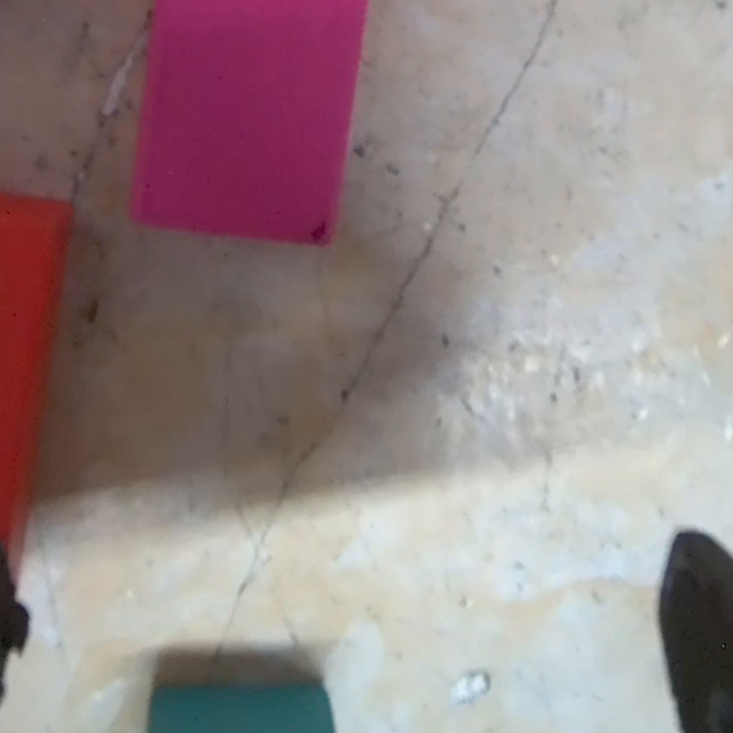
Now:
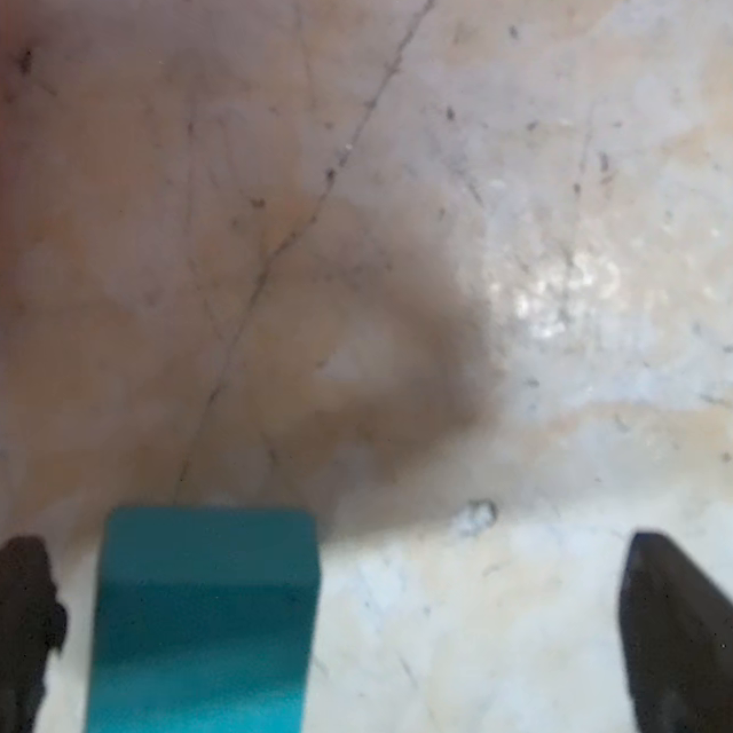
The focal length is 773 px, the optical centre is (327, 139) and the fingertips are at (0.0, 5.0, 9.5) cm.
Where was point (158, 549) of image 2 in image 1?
[194, 723]
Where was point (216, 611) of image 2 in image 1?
out of view
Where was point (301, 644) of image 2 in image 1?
out of view
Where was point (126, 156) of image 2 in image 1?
[173, 385]
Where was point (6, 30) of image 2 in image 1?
[77, 288]
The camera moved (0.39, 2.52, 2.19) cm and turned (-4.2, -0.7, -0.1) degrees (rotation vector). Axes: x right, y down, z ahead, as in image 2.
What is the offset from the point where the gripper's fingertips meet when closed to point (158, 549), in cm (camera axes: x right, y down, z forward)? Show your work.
In image 1: (194, 723)
Lens distortion: small, but non-square pixels can throw off triangulation
Estimated depth ≈ 10.4 cm
Right of the camera ≈ -2.3 cm
Down from the camera ≈ 5.2 cm
Offset = (right, down, depth) - fingertips = (-2.3, 5.2, 10.4) - (0.0, 5.0, 9.5) = (-2.3, 0.2, 0.9) cm
Between the fingers? maybe
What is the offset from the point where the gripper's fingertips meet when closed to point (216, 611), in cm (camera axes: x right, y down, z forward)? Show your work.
In image 1: out of view, so can't triangulate
Estimated depth ≈ 10.1 cm
Right of the camera ≈ -1.5 cm
Down from the camera ≈ 5.8 cm
Offset = (right, down, depth) - fingertips = (-1.5, 5.8, 10.1) - (0.0, 5.0, 9.5) = (-1.5, 0.8, 0.6) cm
Between the fingers? yes
